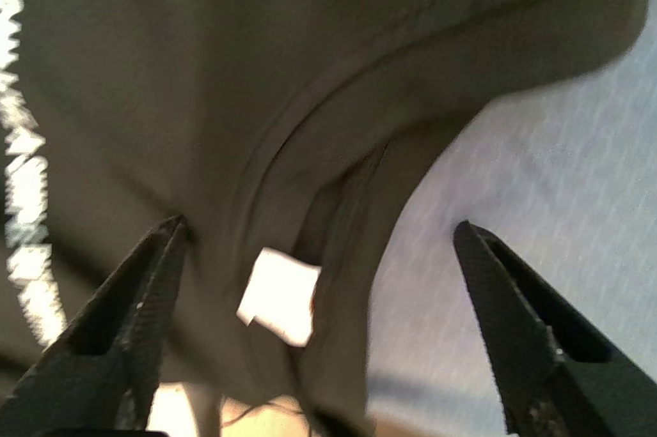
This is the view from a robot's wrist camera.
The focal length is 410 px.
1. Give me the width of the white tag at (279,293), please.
2.1 centimeters
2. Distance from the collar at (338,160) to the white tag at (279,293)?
4.7 centimeters
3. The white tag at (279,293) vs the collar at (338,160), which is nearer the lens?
The collar
